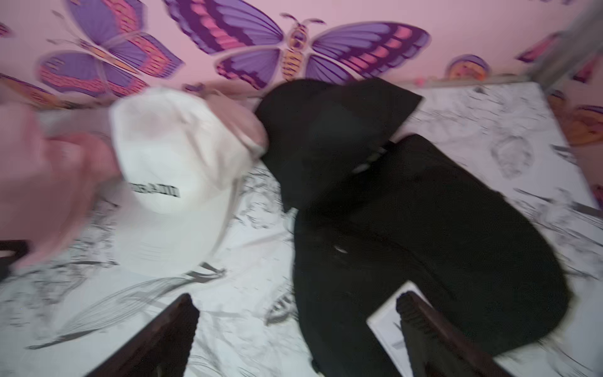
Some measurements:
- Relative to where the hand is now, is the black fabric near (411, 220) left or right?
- Right.
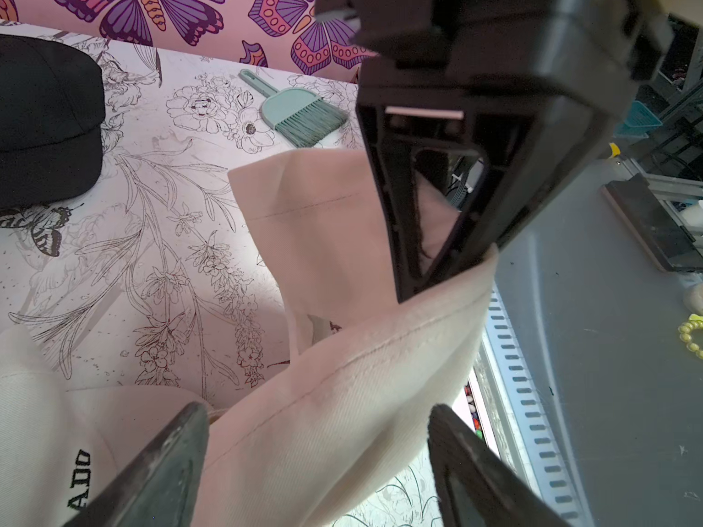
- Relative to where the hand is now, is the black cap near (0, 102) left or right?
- Left.
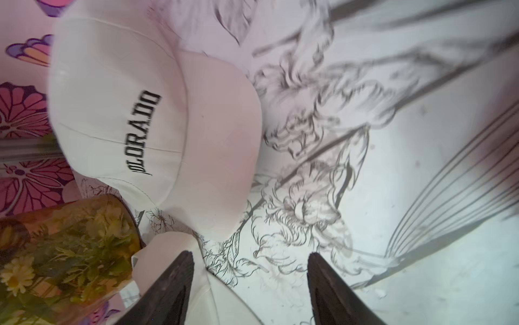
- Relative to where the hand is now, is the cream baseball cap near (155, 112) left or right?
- Left.
